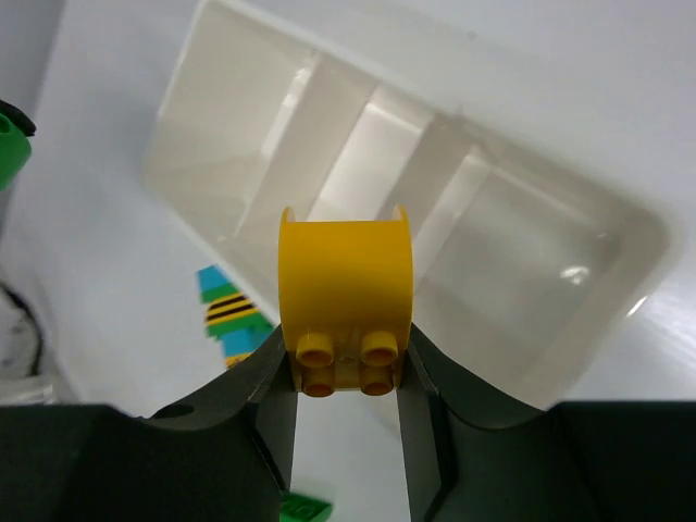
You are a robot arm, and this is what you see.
[INFO] point (x=386, y=49) depth (cm): 30.8
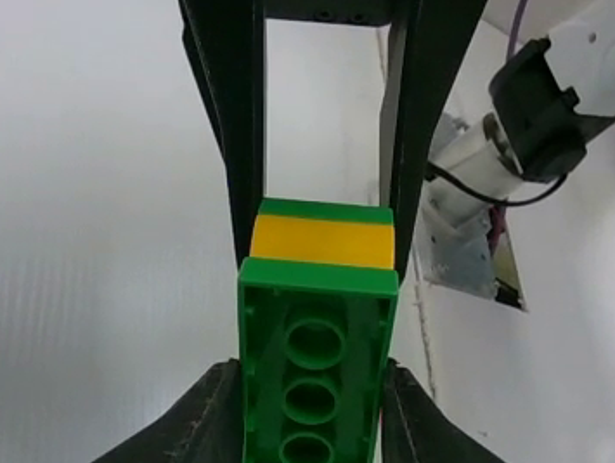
[INFO] point (x=556, y=245) depth (cm): 69.2
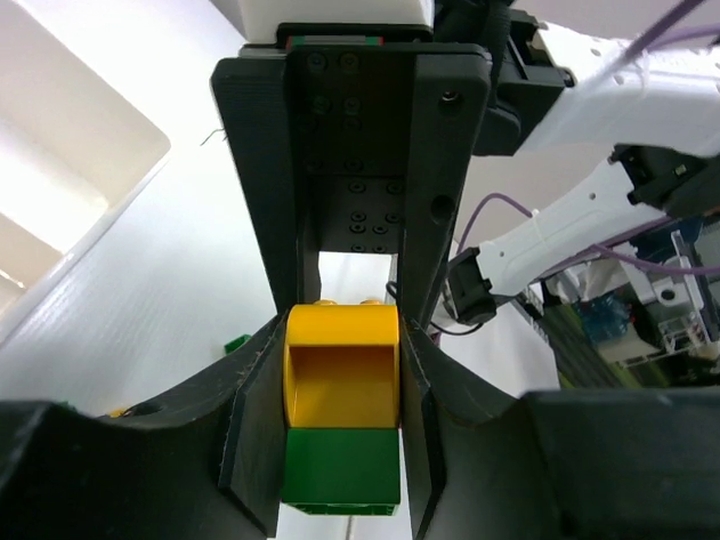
[INFO] point (x=597, y=270) depth (cm): 158.2
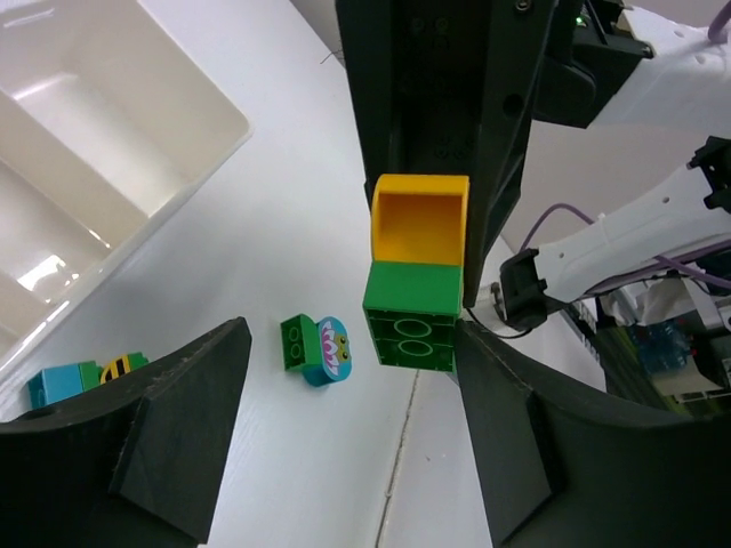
[INFO] point (x=22, y=327) depth (cm): 26.4
